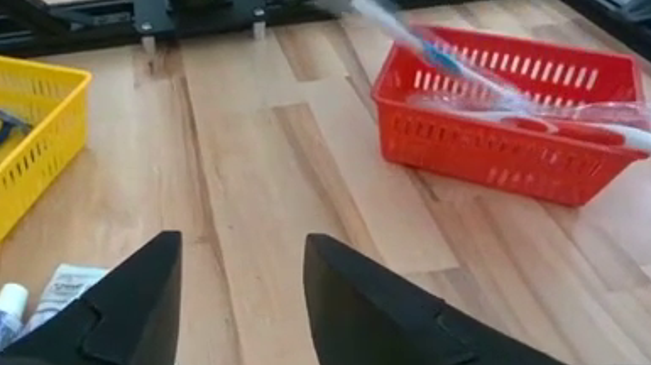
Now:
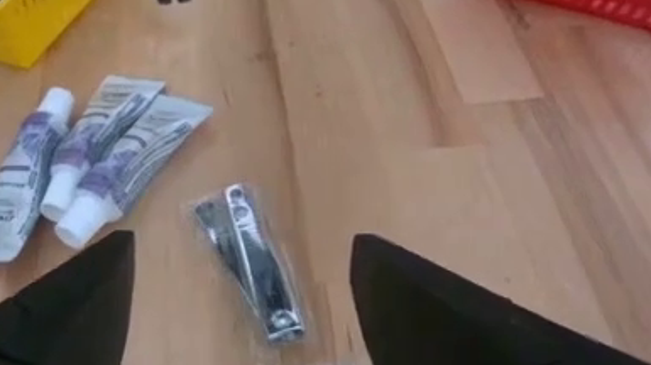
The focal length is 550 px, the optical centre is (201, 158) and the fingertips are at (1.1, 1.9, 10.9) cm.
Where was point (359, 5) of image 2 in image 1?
[290, 185]
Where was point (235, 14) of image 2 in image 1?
[179, 199]
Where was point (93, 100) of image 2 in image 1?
[46, 294]
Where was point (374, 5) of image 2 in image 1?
[303, 185]
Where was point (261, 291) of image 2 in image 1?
out of view
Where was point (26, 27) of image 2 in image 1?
out of view
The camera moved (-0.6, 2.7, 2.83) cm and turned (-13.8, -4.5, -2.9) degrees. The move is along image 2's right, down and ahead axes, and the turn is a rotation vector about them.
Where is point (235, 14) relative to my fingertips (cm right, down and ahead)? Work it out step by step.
In image 1: (179, 199)
Lens distortion: small
With the camera's turn undone = (179, 199) rotated by (13.8, 4.5, 2.9) degrees = (224, 66)
Parallax in y = 66 - 14 = 52 px
Pixels from centre = 66 - 158 = -92 px
Depth = (focal length × move down - pixels from centre × move ahead) / parallax = (550 × 2.7 - (-92) × 2.83) / 52 = (1485 - (-260.36)) / 52 = 1745.36 / 52 = 33.6 cm
Right of the camera = (x - centre x) × depth / focal length = (235 - 201) × 33.6 / 550 = 2.1 cm
Down from the camera = (y - centre y) × depth / focal length = (14 - 158) × 33.6 / 550 = -8.8 cm
Offset = (right, down, depth) - fingertips = (2.1, -8.8, 33.6) - (1.1, 1.9, 10.9) = (1.0, -10.7, 22.7) cm
Between the fingers? no
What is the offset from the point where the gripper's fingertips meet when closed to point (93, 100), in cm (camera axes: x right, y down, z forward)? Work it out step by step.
In image 1: (46, 294)
Lens distortion: small
With the camera's turn undone = (46, 294) rotated by (13.8, 4.5, 2.9) degrees = (92, 151)
Parallax in y = 151 - 100 = 51 px
Pixels from centre = 151 - 158 = -7 px
Depth = (focal length × move down - pixels from centre × move ahead) / parallax = (550 × 2.7 - (-7) × 2.83) / 51 = (1485 - (-19.81)) / 51 = 1504.81 / 51 = 29.5 cm
Right of the camera = (x - centre x) × depth / focal length = (93 - 201) × 29.5 / 550 = -5.8 cm
Down from the camera = (y - centre y) × depth / focal length = (100 - 158) × 29.5 / 550 = -3.1 cm
Offset = (right, down, depth) - fingertips = (-5.8, -3.1, 29.5) - (1.1, 1.9, 10.9) = (-6.9, -5.0, 18.6) cm
Between the fingers? no
